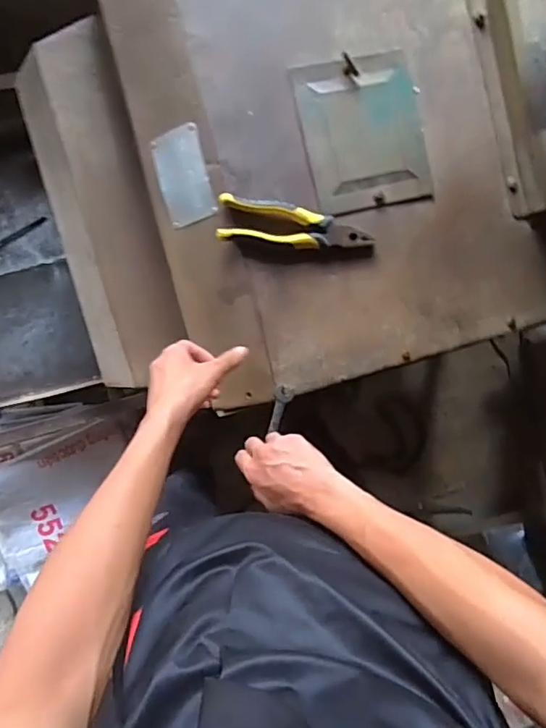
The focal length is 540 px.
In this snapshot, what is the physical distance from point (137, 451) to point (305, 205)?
14.91 inches

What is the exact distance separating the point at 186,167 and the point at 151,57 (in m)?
0.143

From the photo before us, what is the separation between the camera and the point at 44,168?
0.795 m

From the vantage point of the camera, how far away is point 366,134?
2.254 ft

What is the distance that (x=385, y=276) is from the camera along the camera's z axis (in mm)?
702

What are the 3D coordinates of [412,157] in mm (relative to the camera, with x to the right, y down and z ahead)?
(181, -268, 697)

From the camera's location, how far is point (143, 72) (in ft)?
2.195

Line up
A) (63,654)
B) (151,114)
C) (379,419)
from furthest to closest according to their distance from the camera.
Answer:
(379,419)
(151,114)
(63,654)

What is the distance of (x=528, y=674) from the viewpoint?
34.0cm

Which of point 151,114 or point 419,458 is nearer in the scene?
point 151,114

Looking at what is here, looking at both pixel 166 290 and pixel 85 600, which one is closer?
pixel 85 600

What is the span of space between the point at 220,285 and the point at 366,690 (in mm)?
483

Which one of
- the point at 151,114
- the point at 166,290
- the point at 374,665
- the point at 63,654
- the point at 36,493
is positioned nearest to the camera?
the point at 63,654

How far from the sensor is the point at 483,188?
711 millimetres

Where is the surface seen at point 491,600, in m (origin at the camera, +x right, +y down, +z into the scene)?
(0.154, 0.166, 0.378)

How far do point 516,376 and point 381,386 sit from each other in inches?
15.96

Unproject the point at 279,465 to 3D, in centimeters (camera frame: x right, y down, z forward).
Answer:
(0.7, 11.0, 58.0)

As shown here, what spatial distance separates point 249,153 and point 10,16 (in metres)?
1.270

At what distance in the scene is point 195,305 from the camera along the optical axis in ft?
2.351

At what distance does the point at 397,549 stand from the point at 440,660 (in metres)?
0.088

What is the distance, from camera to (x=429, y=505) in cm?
157.2

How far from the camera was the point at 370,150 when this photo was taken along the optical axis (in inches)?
27.10

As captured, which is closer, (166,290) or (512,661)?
(512,661)
